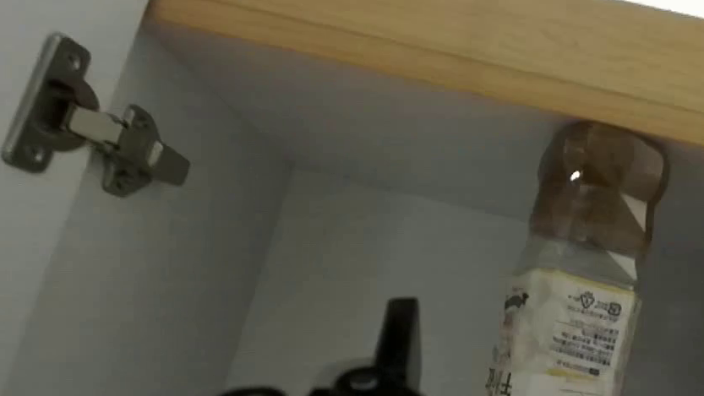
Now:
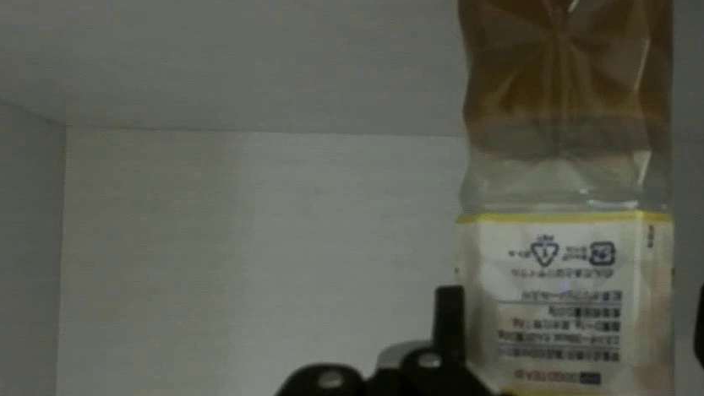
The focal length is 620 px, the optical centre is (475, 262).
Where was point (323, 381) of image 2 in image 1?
on the gripper
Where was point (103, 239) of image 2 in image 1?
[300, 244]
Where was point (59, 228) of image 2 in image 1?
[275, 231]
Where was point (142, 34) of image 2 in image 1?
[394, 141]
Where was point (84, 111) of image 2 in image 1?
[318, 162]
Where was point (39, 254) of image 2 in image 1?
[262, 245]
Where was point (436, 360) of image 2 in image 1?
on the gripper
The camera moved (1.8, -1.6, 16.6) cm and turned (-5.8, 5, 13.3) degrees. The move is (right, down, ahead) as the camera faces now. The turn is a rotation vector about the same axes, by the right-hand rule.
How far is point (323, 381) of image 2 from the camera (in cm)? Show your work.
Match in image 1: it moves with the camera, so can't triangulate
Estimated depth ~ 11.3 cm
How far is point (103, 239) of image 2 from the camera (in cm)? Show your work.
Match in image 1: (300, 244)
Lens distortion: small
With the camera's turn undone = (300, 244) rotated by (5.8, -5, -13.3) degrees = (233, 229)
Shift in x = 233 - 103 = 130 px
Pixels from centre = 233 - 475 = -242 px
Depth = (focal length * move right - pixels from centre * move ahead) / shift = (620 * 1.8 - (-242) * 16.6) / 130 = (1116 - (-4017.2)) / 130 = 5133.2 / 130 = 39.5 cm
